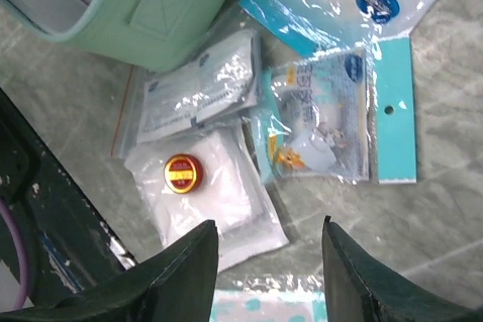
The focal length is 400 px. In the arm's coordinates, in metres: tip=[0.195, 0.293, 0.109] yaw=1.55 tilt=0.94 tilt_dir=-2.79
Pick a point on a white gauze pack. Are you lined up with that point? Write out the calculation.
White gauze pack: at (231, 197)
Spot straight below the gripper: (348, 208)
Offset right in the image ≈ -0.068 m
Offset up in the image ≈ 0.006 m
Image right, in the arm's axes = (cos(yaw), sin(yaw)) = (cos(1.55), sin(1.55)) = (0.021, 1.000)
Image up, in the arm's axes = (-sin(yaw), cos(yaw)) = (-1.000, 0.021)
Move = offset right × image right + offset up × image up = -0.068 × (0.021, 1.000) + 0.006 × (-1.000, 0.021) = (-0.007, -0.068) m
New position = tip + move = (0.195, 0.293) + (-0.007, -0.068) = (0.188, 0.225) m
Distance to move = √((-0.007)² + (-0.068)²) = 0.068 m
Lined up (within 0.02 m)? 0.068 ≥ 0.02, so no
